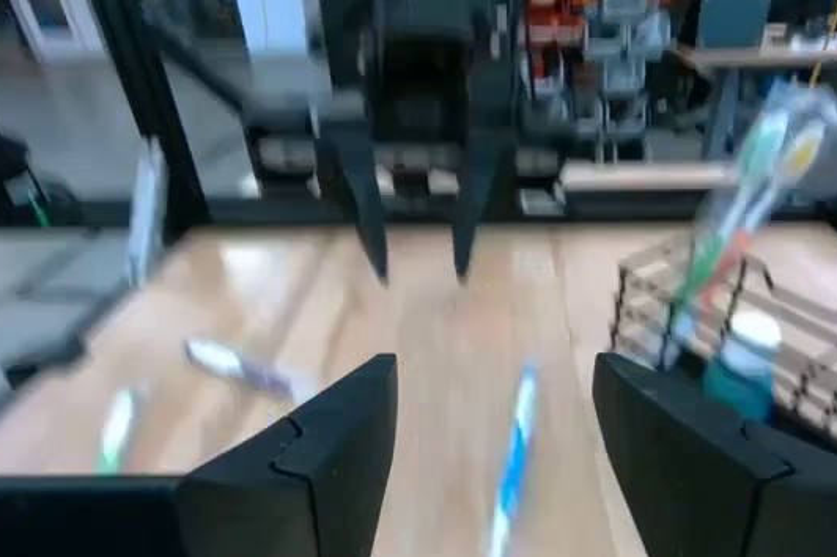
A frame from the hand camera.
- From the camera's view, which of the two is not the leftmost: the toothbrush at x=508, y=494 or the blue bottle at x=738, y=370?
- the blue bottle
- After img = np.flipud(img), which side of the blue bottle at x=738, y=370 is the toothbrush at x=508, y=494 on, right or left?
- left
